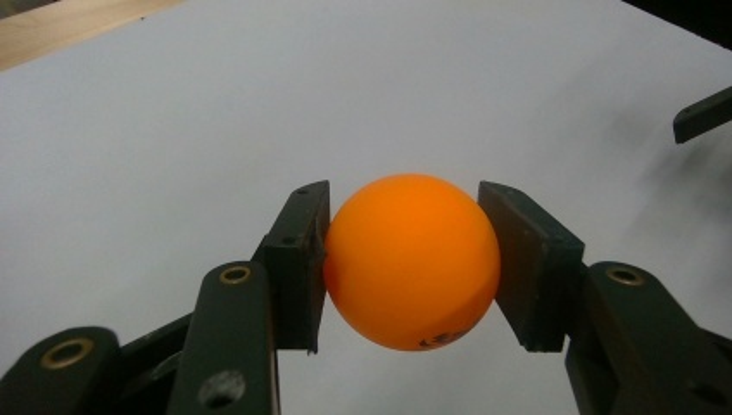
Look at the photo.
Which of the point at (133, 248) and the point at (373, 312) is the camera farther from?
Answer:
The point at (133, 248)
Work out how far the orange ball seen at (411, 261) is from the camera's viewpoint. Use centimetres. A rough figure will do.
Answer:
8 centimetres
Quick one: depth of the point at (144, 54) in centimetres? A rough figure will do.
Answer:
30 centimetres
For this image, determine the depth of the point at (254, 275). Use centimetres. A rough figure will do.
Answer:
7 centimetres
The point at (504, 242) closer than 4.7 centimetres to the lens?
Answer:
No
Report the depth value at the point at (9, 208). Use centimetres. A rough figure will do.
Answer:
22 centimetres
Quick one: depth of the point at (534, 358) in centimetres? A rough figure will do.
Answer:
20 centimetres
